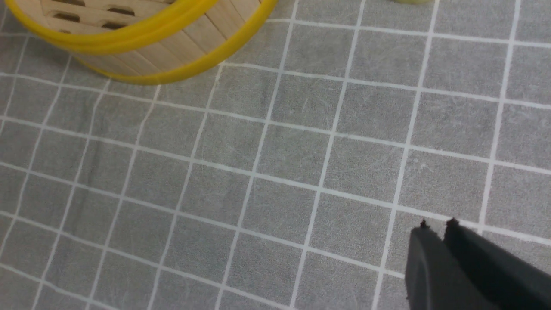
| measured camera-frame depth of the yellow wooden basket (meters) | 0.254 |
